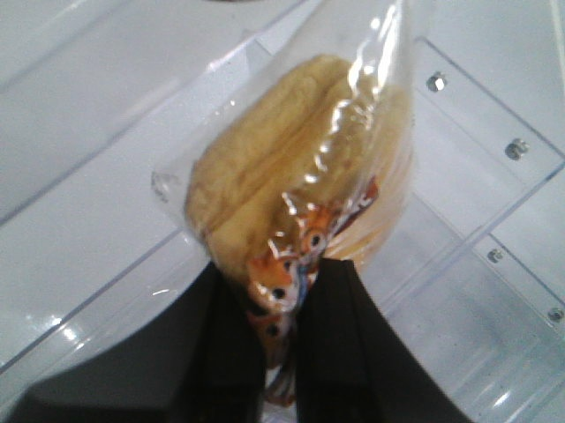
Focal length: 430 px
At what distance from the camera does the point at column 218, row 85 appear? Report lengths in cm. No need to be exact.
I'd say 34 cm.
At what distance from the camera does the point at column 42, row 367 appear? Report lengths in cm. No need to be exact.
I'd say 28 cm.
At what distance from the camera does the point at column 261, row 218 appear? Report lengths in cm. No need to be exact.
I'd say 10 cm.
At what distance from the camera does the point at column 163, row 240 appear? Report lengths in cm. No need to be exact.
I'd say 30 cm.
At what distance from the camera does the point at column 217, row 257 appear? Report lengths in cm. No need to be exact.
I'd say 10 cm.
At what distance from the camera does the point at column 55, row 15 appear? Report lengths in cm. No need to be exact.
I'd say 37 cm.
